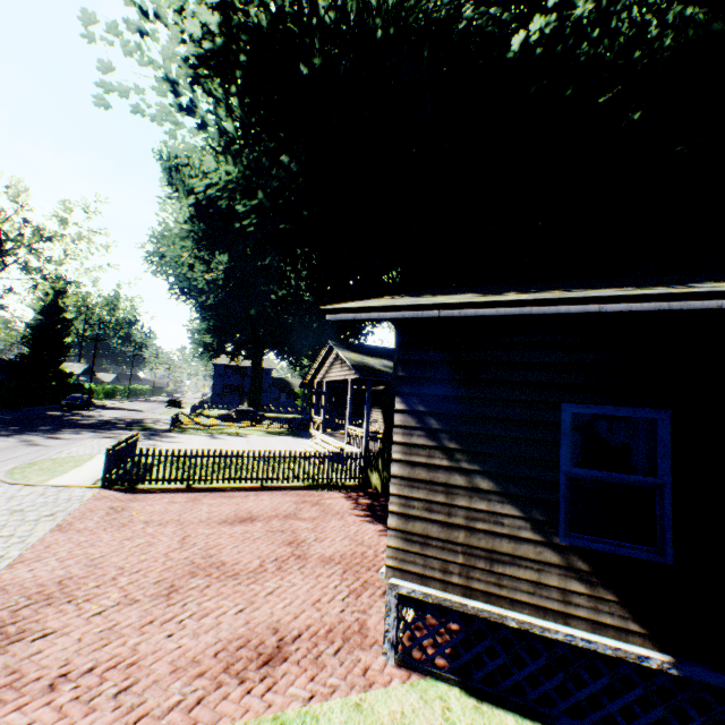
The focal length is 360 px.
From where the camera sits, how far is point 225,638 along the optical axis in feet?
16.5

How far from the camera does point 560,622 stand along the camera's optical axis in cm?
408

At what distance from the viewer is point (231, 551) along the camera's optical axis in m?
7.79

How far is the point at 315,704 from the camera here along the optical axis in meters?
4.07

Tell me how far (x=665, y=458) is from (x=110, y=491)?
1386cm

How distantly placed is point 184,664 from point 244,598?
155 centimetres

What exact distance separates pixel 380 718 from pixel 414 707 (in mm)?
439

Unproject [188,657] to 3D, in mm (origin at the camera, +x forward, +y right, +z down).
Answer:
(4633, -2222, 3771)

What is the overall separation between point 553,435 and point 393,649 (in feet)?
11.4

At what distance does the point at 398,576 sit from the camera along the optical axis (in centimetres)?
487

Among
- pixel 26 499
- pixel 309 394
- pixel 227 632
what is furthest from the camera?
pixel 309 394

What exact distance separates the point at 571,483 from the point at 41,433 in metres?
28.5

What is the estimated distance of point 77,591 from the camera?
589 cm

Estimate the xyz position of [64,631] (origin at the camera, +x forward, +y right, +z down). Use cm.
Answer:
(495, -408, 367)

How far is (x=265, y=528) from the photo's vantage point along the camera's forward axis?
9227mm

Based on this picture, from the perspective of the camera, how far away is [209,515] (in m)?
9.84

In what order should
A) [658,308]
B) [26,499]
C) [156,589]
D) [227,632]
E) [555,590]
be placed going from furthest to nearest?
[26,499]
[156,589]
[227,632]
[555,590]
[658,308]

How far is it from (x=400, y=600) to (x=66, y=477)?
1289cm

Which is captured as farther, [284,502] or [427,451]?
[284,502]

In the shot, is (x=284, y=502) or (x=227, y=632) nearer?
(x=227, y=632)

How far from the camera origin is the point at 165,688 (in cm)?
414

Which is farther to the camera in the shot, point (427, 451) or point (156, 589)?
point (156, 589)

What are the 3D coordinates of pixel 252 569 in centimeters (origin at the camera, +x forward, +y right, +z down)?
(706, -215, 403)
